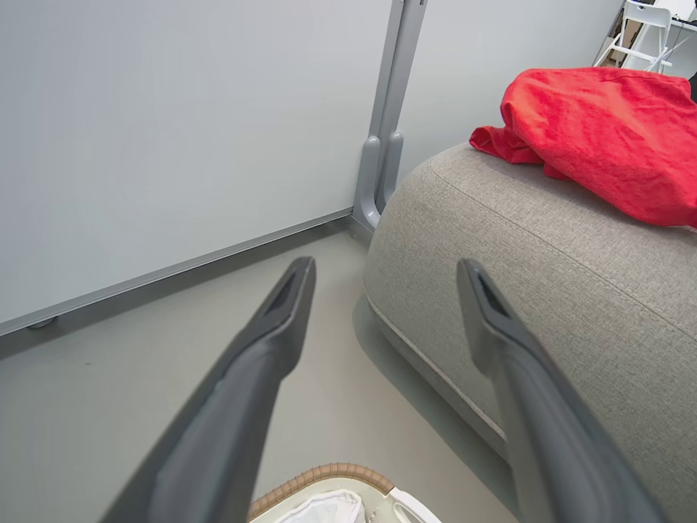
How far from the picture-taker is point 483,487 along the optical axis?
17.59 inches

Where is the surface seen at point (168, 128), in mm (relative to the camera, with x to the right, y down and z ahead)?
(-222, -164, 442)

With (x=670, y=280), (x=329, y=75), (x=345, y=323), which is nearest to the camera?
(x=670, y=280)

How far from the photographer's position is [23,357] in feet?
1.634

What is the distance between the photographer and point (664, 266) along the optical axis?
28.0 cm

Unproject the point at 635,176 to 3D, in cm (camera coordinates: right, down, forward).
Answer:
(26.4, -7.8, 29.6)

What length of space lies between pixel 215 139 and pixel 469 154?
1.111ft

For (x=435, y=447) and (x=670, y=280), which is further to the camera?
(x=435, y=447)

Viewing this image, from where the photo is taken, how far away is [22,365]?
1.605 feet

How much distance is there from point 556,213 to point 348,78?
399 millimetres

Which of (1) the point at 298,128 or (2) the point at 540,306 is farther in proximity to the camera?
(1) the point at 298,128

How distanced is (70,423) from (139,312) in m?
0.178

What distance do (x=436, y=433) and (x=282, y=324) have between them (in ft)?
1.607

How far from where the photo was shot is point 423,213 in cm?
39.6

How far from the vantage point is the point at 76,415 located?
1.487 feet

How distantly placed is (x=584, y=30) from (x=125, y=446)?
4.693 ft

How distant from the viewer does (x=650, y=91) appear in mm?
323

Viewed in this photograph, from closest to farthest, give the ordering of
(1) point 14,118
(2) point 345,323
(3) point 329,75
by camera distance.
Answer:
(1) point 14,118, (3) point 329,75, (2) point 345,323

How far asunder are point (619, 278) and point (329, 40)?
1.582ft

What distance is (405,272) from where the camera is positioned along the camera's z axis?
0.427 metres

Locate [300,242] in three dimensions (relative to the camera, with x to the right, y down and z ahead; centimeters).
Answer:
(-10.0, -4.1, 76.5)

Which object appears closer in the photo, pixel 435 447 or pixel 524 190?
pixel 524 190

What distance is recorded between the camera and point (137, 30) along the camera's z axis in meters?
0.363
